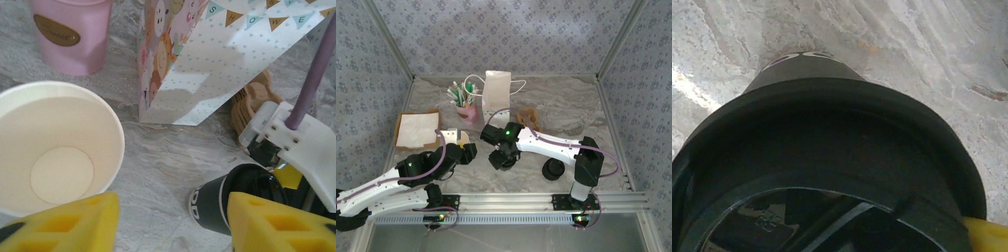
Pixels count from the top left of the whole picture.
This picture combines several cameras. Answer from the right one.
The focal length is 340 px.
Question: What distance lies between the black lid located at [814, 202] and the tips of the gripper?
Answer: Around 1.9 cm.

